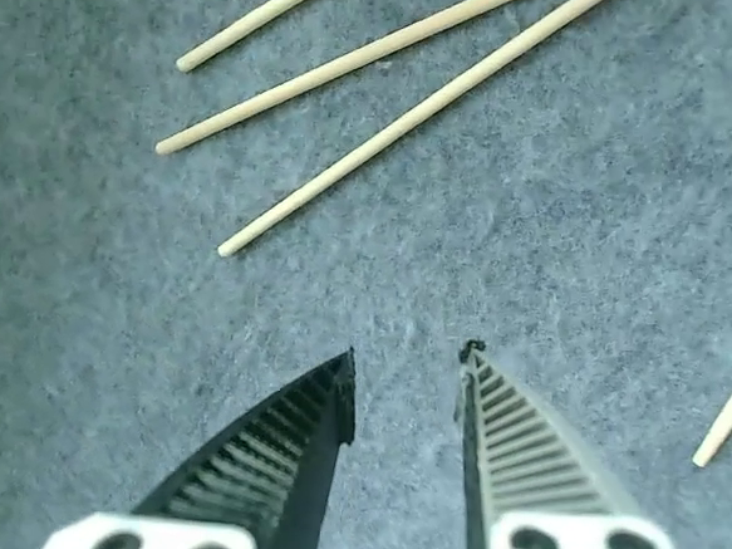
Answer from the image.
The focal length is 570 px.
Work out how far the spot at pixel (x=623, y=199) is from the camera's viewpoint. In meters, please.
I'd say 0.185 meters.
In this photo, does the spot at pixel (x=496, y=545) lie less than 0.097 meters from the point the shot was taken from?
yes
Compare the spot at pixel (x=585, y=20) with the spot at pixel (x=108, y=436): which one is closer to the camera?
The spot at pixel (x=585, y=20) is nearer the lens.
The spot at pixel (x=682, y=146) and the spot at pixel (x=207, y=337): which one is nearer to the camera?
The spot at pixel (x=682, y=146) is the nearer one.
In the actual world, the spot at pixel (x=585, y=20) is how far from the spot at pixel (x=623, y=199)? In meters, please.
0.057 meters
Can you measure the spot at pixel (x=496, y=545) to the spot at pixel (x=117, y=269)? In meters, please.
Close to 0.235 meters.
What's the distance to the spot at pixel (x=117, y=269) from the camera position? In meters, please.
The camera is 0.264 meters from the spot at pixel (x=117, y=269).
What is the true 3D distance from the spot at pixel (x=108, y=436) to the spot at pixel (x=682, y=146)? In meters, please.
Close to 0.288 meters.
